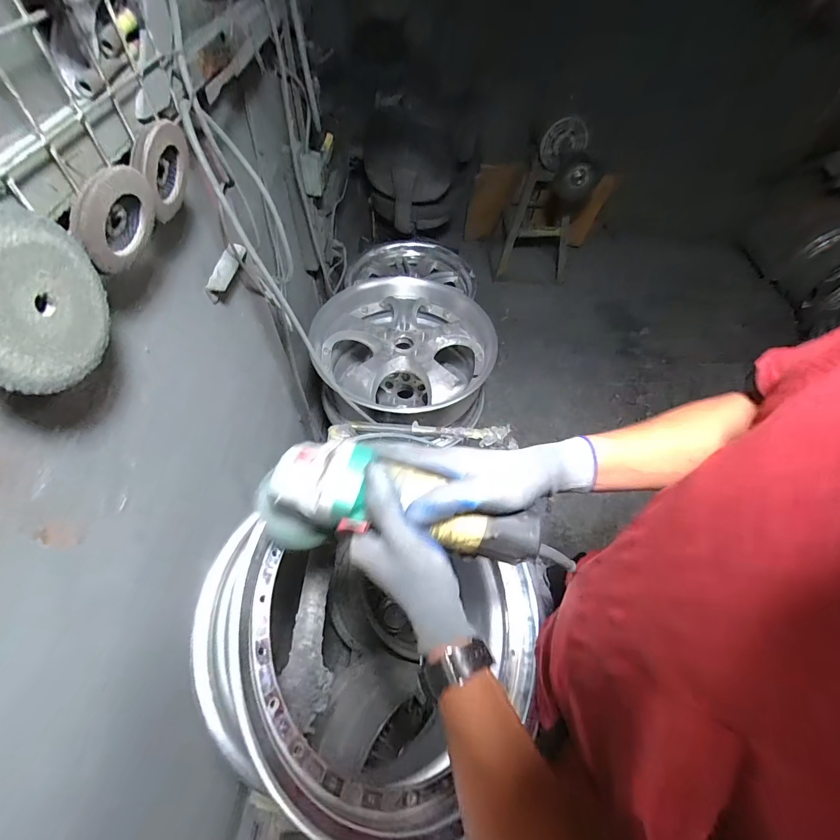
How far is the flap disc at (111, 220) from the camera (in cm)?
36.0
